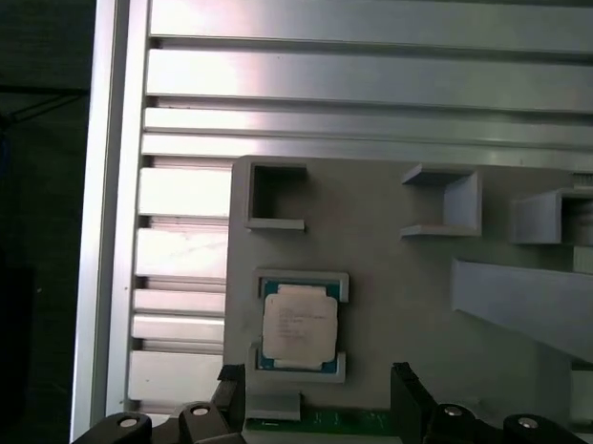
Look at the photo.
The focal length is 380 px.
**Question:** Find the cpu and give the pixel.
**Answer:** (300, 325)

